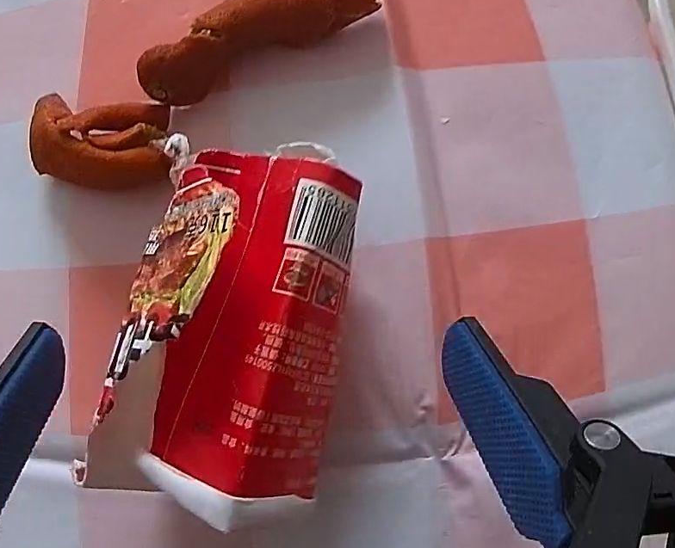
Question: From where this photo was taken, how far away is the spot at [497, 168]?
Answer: 6in

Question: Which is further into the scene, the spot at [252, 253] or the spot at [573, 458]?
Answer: the spot at [252, 253]

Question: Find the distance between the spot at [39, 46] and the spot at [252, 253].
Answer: 5in

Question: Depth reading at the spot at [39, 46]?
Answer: 7in

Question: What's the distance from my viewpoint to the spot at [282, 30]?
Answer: 6in

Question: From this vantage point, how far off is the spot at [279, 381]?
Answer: 4in

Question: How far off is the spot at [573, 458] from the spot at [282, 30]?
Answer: 6in

